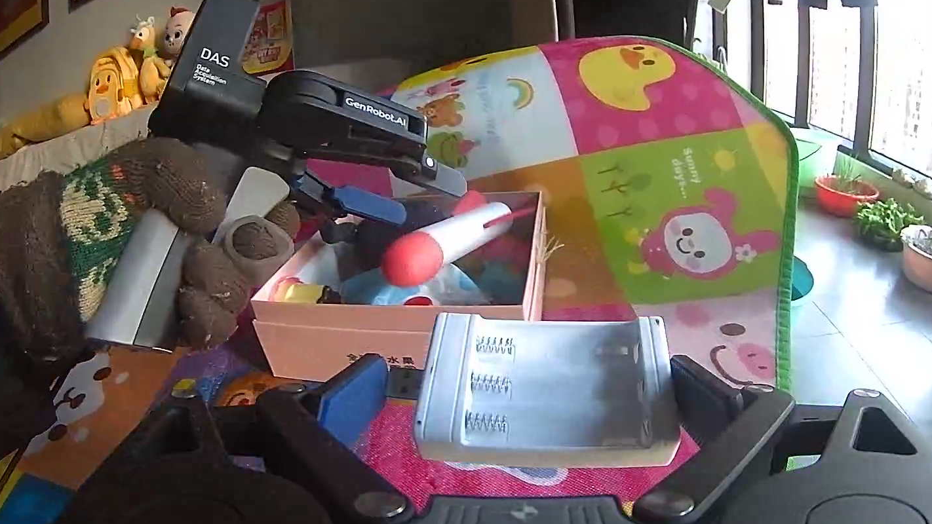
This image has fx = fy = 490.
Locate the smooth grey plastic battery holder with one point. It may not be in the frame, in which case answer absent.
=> (550,393)
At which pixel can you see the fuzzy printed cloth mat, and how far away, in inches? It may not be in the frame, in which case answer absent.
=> (681,170), 19.3 inches
